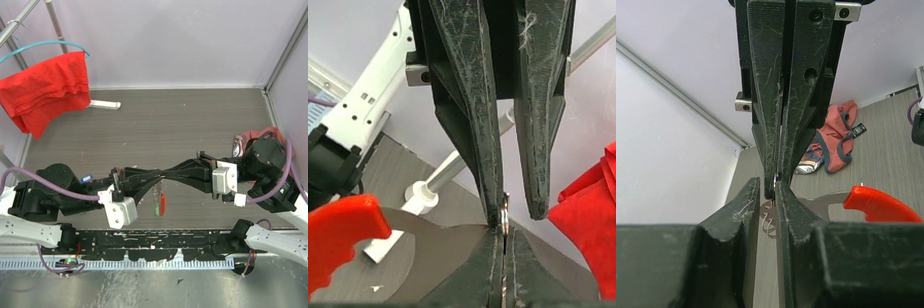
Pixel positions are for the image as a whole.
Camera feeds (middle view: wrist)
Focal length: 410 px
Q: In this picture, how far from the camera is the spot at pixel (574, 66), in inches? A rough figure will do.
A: 22
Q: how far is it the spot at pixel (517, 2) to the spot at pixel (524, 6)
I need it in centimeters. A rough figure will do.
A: 1
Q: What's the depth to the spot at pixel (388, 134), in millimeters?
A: 894
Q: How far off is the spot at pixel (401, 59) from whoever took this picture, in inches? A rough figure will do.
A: 21
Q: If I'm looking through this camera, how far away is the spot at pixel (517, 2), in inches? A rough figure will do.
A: 6
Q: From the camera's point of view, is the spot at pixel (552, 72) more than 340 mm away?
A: no
